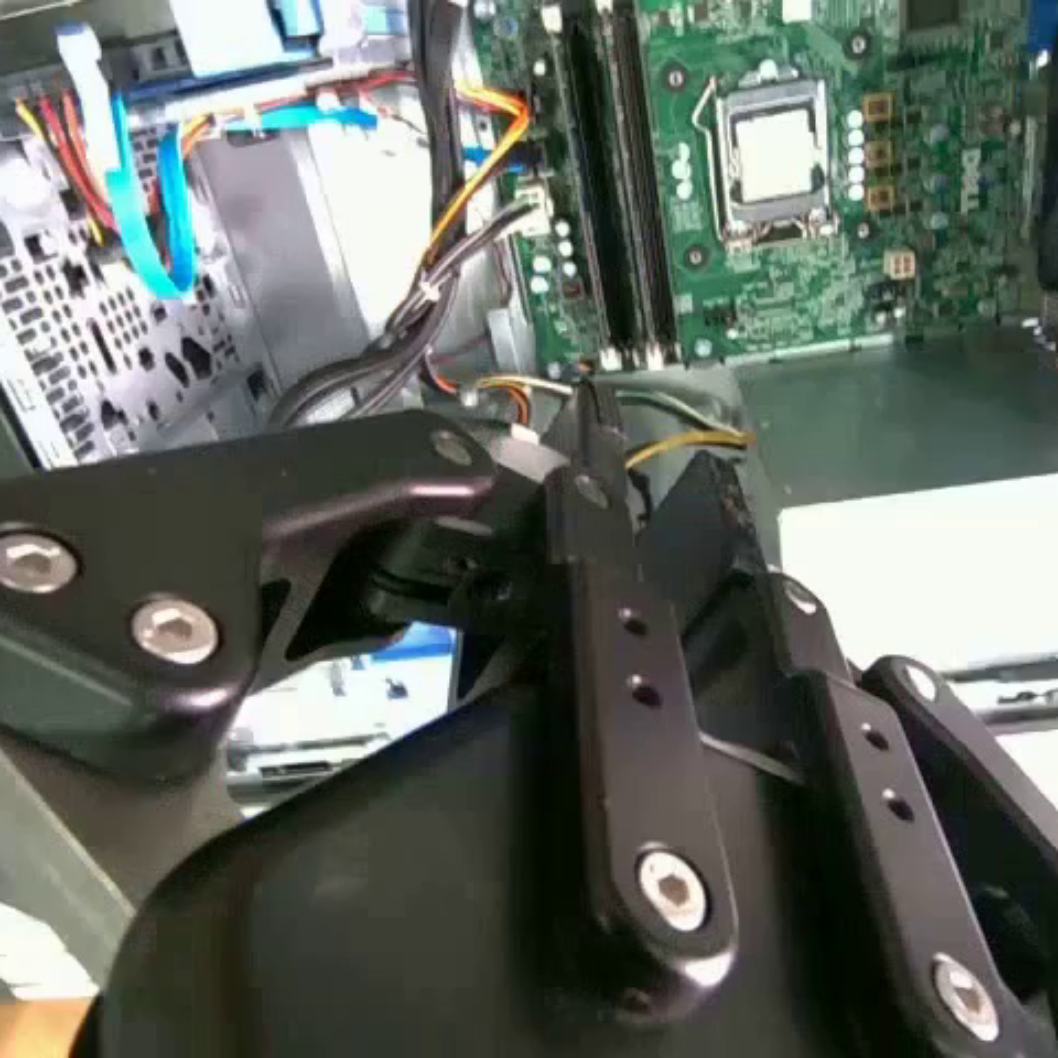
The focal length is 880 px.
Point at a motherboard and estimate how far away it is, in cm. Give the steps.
Location: (763, 177)
Opposite edges: (505, 186), (1034, 186)
Size in pixels = 1034 − 505 = 529 px
True size ≈ 17.4 cm
Distance from the camera = focal length × true size / size in pixels = 880 × 17.4 / 529 = 28.9 cm
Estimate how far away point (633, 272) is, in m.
0.300
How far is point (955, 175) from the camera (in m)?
0.283
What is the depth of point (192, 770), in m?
0.072
